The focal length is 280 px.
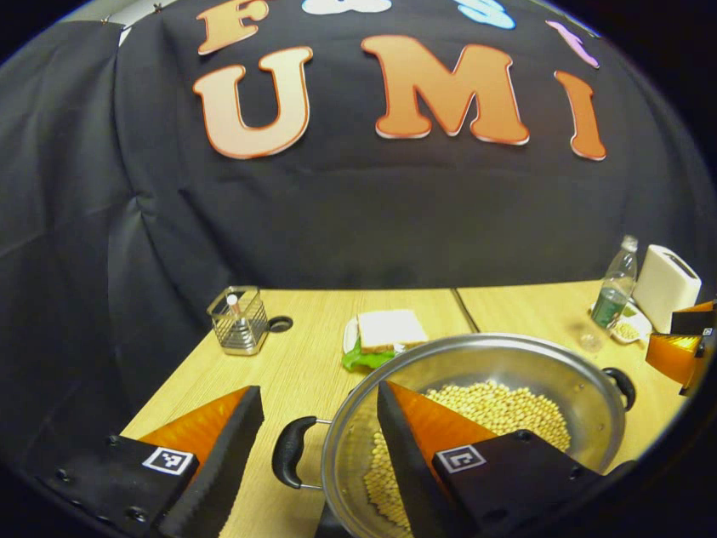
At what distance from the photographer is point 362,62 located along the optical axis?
0.413m

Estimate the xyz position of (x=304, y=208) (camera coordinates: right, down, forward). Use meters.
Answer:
(-0.120, -0.159, 0.602)

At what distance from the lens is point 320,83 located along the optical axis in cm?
44.7

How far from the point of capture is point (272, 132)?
1.685ft

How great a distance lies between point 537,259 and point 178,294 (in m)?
1.075

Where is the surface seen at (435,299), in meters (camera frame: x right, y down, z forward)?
(0.183, 0.079, 0.618)

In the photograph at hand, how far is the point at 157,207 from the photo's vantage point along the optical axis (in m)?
0.628

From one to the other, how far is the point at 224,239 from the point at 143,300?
341 millimetres

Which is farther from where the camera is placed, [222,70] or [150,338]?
[150,338]

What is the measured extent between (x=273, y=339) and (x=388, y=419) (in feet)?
1.422

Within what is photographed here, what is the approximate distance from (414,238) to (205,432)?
0.600 m

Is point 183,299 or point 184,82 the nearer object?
point 184,82

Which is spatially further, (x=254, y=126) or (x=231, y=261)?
(x=231, y=261)

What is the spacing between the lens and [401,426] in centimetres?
9.9

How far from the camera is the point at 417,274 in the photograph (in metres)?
0.673

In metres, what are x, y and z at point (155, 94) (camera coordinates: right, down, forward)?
(-0.528, -0.561, 0.439)

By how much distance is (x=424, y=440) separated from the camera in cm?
8.5

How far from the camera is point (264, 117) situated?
49.7cm

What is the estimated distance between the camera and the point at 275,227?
63.7cm

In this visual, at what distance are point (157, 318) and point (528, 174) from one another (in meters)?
1.109

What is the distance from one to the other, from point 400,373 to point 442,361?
5.7cm
